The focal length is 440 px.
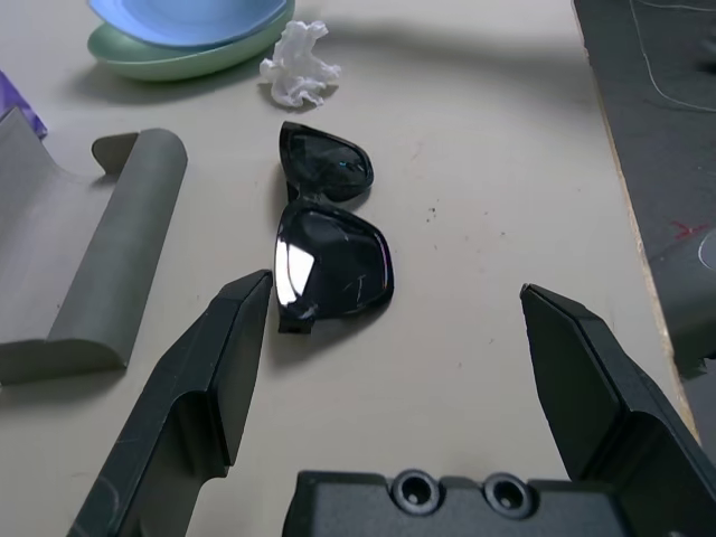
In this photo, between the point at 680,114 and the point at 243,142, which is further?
the point at 680,114

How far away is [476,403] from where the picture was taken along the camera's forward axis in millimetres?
168

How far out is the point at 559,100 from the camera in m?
0.30

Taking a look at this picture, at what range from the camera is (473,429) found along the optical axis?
0.16 m

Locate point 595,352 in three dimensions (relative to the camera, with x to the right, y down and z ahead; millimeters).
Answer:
(48, 17, 89)

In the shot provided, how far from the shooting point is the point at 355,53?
0.38 m

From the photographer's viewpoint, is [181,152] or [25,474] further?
[181,152]

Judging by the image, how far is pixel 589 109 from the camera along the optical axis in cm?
29.1

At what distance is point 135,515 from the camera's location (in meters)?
0.06

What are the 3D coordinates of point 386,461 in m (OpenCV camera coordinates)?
(0.011, 0.068, 0.158)

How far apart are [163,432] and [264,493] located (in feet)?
0.33

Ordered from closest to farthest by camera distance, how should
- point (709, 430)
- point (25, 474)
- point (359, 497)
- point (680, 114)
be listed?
point (359, 497) < point (25, 474) < point (709, 430) < point (680, 114)

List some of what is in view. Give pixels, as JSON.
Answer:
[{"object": "green plate", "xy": [168, 56]}]

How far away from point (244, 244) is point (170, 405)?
17.3 centimetres

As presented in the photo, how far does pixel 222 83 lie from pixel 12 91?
0.489ft

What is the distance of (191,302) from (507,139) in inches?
8.35

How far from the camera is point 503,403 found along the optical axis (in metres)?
0.17

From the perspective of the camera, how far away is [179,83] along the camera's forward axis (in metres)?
0.38
